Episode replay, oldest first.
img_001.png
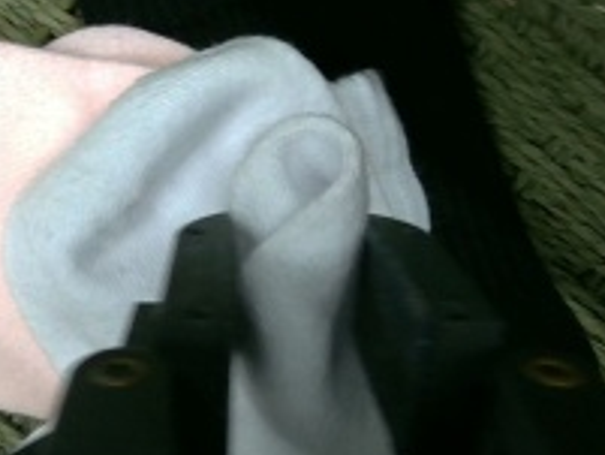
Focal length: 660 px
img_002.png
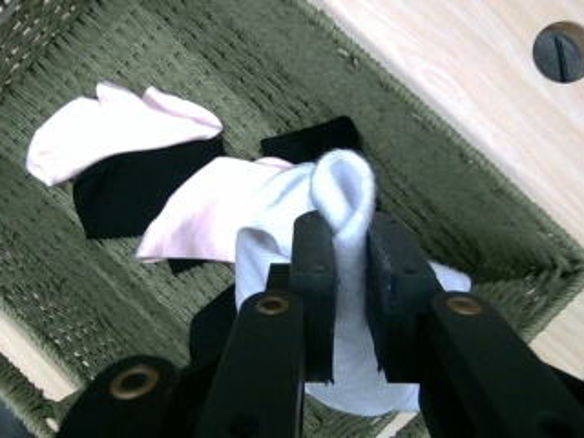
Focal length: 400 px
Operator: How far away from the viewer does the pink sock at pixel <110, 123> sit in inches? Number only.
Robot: 12.1
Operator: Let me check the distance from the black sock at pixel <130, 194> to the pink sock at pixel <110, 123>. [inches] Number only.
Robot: 2.2
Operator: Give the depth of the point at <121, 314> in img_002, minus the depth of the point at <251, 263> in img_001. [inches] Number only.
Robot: 9.2
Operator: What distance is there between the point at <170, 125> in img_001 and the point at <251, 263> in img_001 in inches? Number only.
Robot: 0.9
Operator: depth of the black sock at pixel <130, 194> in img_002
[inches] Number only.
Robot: 12.3
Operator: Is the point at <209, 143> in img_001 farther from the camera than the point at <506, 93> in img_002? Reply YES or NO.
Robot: NO
